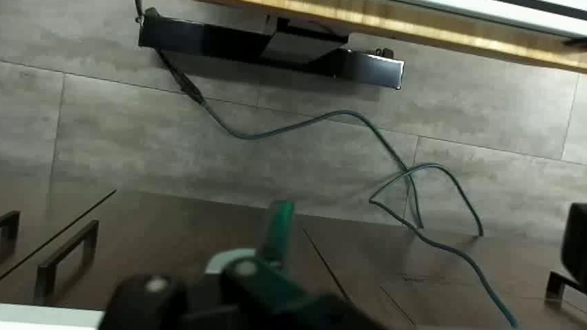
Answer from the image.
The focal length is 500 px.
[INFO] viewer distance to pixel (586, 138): 5 ft
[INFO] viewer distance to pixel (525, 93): 4 ft
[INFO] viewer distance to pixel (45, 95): 4 ft
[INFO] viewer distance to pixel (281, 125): 4 ft
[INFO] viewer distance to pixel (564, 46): 2 ft
